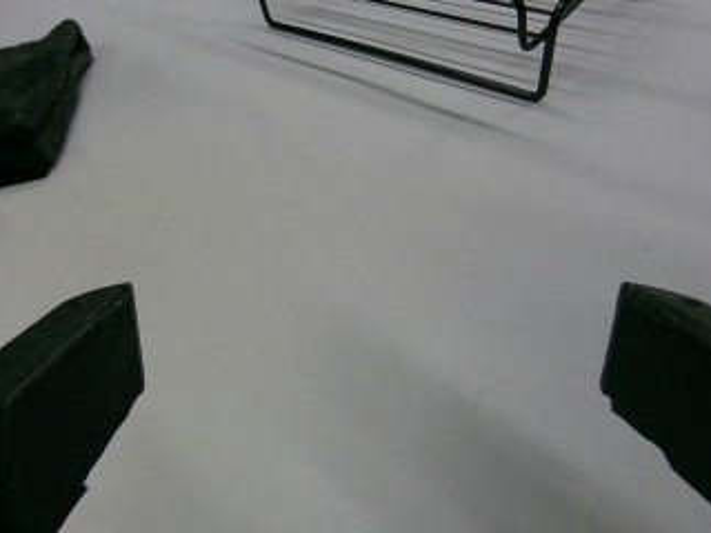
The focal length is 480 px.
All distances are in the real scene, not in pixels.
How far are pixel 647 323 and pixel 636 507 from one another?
0.07m

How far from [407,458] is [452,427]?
0.02 meters

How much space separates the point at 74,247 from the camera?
22.0 cm

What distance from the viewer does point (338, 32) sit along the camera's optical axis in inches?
12.14

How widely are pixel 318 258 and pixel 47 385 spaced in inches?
5.39

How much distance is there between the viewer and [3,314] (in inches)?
7.88

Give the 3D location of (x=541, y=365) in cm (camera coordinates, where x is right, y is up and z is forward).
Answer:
(5.8, -3.1, 15.4)

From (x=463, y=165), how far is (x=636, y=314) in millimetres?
139

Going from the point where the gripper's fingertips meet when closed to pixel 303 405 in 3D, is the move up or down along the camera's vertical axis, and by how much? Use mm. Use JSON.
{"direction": "down", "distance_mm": 37}

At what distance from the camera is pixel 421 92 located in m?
0.25

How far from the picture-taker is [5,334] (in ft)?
0.63

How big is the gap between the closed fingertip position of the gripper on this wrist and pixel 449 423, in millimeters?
58

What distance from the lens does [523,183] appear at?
20.4 centimetres

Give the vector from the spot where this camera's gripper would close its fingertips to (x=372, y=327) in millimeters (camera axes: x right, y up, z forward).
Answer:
(4, -13, 58)

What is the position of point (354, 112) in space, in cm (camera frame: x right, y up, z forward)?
(-0.1, 8.0, 25.2)

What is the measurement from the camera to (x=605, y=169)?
0.20 m

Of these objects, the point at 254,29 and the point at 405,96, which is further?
the point at 254,29

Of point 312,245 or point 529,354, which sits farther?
point 312,245

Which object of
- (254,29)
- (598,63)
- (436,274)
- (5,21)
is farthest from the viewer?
(5,21)

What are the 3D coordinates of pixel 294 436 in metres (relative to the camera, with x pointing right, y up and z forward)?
(-0.019, -0.054, 0.150)

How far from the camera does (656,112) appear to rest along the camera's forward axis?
0.22 meters

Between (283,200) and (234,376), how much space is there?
8.7cm

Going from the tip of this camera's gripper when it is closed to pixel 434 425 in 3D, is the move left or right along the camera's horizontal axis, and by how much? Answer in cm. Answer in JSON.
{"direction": "right", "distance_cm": 2.2}

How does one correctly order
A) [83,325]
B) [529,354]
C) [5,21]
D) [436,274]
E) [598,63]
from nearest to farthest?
[83,325]
[529,354]
[436,274]
[598,63]
[5,21]

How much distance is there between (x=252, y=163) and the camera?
0.24 metres

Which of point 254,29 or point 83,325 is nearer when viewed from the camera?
point 83,325

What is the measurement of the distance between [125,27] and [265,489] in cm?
37.8
